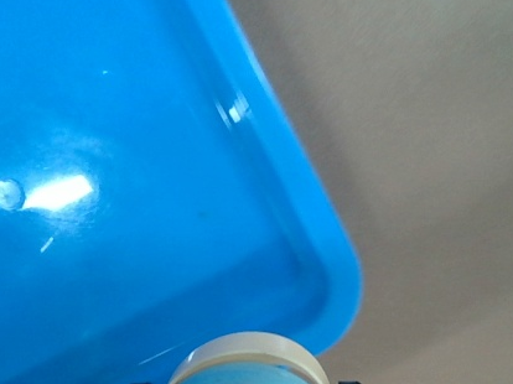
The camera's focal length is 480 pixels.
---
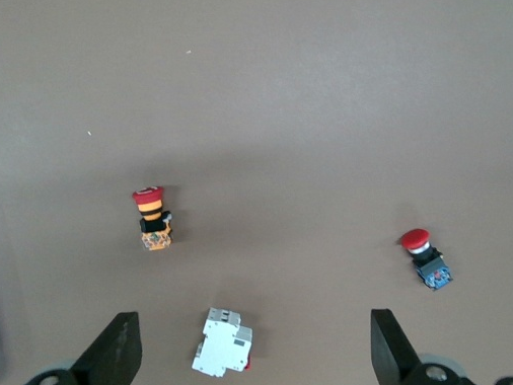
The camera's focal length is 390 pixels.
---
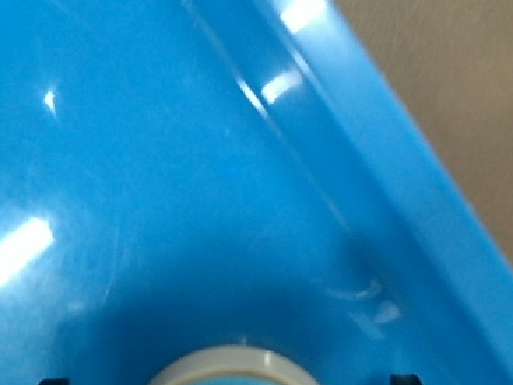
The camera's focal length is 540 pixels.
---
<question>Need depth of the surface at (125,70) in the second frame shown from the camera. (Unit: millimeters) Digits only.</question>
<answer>504</answer>
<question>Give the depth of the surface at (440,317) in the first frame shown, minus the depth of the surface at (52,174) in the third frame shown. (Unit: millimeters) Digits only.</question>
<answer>86</answer>
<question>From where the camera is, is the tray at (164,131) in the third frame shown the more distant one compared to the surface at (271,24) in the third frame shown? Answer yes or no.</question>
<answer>Yes.</answer>
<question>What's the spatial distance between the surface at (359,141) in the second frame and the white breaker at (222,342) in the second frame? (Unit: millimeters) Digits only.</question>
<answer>322</answer>
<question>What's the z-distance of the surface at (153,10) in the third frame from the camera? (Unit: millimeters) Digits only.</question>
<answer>148</answer>
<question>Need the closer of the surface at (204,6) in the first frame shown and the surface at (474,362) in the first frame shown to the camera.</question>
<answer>surface at (204,6) in the first frame shown</answer>
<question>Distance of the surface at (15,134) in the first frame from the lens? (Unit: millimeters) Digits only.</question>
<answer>239</answer>
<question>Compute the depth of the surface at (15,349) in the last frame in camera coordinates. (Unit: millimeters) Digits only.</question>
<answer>157</answer>
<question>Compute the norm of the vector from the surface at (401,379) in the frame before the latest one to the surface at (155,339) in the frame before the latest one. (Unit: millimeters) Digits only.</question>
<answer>514</answer>
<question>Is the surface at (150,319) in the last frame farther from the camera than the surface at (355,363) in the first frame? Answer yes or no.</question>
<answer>No.</answer>
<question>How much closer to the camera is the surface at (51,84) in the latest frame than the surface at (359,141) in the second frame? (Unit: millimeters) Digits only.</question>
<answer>360</answer>
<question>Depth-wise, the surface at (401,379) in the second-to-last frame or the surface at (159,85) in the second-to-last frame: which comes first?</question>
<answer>surface at (401,379) in the second-to-last frame</answer>
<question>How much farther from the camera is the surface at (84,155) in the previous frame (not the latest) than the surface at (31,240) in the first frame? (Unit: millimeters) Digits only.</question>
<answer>281</answer>
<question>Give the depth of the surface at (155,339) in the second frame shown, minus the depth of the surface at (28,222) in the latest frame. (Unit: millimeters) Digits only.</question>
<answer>415</answer>
